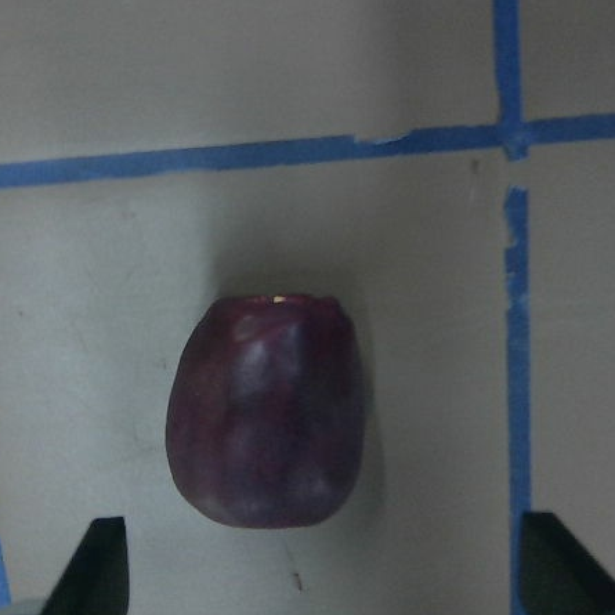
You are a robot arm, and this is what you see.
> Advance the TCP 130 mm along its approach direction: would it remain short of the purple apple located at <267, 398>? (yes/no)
no
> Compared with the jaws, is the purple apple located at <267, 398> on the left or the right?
Left, as far as I can tell.
